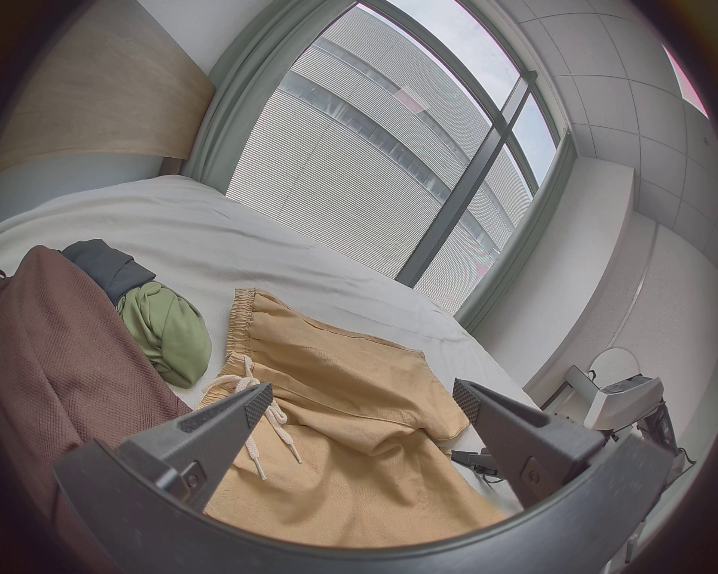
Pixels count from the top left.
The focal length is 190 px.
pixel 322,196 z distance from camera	104.1 cm
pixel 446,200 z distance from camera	131.9 cm
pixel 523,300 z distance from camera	148.2 cm
